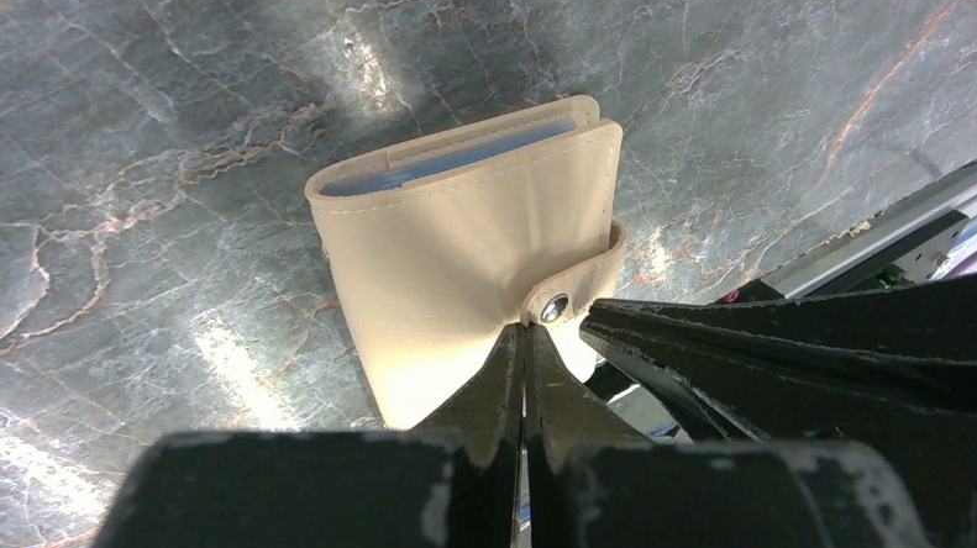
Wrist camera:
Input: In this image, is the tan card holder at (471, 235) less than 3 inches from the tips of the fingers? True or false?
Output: true
